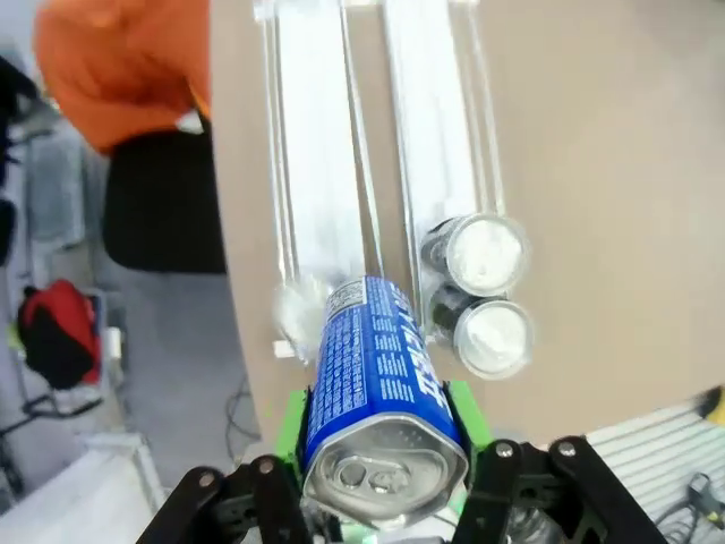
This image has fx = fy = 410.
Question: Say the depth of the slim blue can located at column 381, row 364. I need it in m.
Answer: Around 0.140 m

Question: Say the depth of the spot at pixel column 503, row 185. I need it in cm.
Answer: Around 39.7 cm

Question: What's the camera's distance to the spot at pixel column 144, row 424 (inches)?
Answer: Around 54.6 in

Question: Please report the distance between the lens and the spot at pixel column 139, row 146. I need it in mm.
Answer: Around 862 mm

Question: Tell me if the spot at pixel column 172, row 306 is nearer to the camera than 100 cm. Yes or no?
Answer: No

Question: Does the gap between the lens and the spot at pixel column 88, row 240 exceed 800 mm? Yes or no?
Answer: Yes

